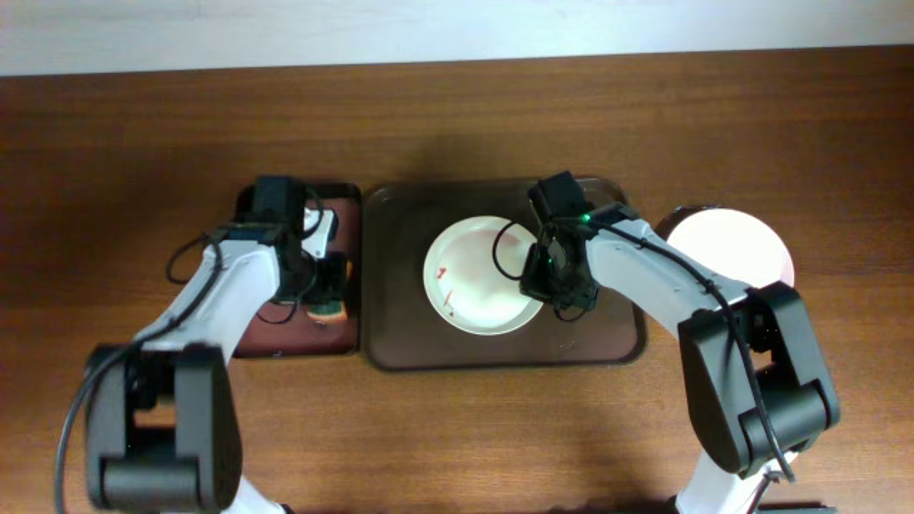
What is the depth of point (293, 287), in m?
0.76
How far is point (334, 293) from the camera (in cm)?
81.8
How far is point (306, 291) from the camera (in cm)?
79.5
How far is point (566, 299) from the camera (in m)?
0.84
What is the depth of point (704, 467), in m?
0.59
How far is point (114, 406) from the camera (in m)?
0.46
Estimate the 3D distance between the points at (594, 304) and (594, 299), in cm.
0.8
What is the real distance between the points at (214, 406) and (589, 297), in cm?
51.7
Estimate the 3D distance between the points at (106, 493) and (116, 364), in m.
0.09
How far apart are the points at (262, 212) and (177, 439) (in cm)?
32.0
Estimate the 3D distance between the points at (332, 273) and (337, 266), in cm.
1.1
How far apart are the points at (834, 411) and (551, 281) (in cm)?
37.6
